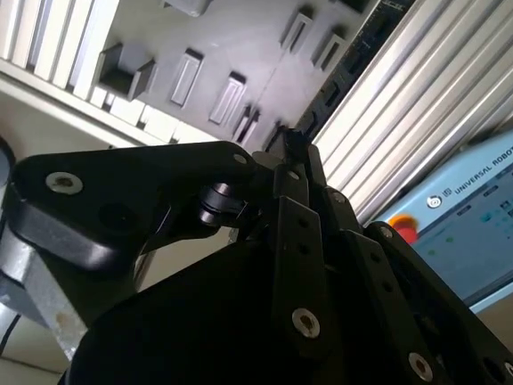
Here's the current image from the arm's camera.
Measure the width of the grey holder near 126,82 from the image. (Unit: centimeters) The grey holder near 126,82: about 5.0 cm.
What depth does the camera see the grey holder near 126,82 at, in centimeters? Depth: 34.2 cm.
